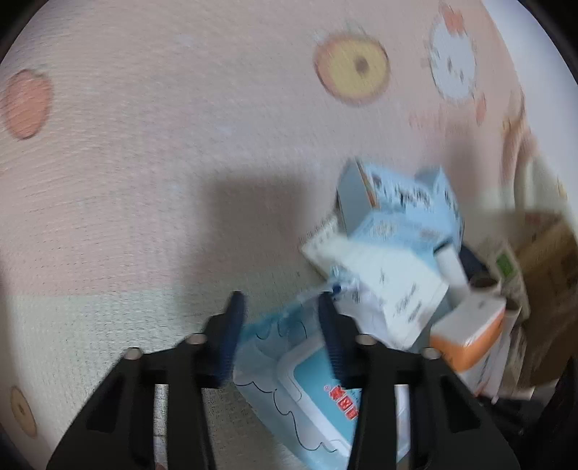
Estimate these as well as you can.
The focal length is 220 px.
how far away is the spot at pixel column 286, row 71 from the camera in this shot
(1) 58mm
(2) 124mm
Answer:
(2)
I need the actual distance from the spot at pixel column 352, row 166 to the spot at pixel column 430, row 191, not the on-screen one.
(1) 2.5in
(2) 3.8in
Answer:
(2)
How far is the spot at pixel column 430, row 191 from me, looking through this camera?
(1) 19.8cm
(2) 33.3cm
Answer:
(1)
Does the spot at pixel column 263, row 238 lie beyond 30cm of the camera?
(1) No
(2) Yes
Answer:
(1)
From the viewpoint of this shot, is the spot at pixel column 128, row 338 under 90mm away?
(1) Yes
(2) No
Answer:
(2)
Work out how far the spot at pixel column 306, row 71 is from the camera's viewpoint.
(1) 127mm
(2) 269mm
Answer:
(1)
